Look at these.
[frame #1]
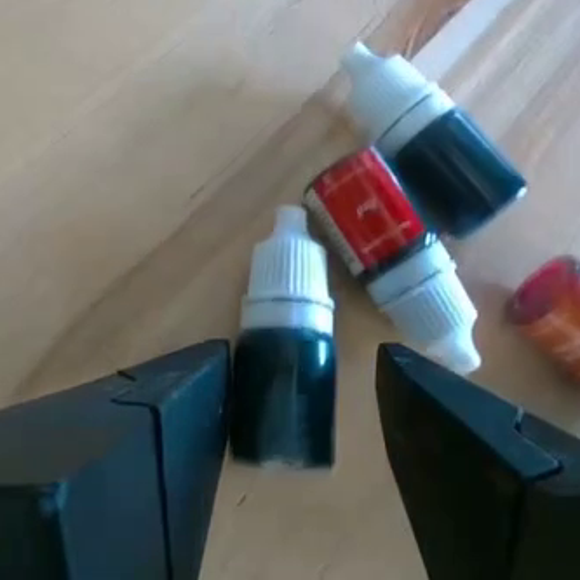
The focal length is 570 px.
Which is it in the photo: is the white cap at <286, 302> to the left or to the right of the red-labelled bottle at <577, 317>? left
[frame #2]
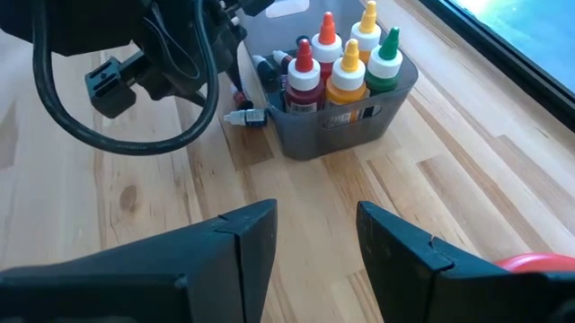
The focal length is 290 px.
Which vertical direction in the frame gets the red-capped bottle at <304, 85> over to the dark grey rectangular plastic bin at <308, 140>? down
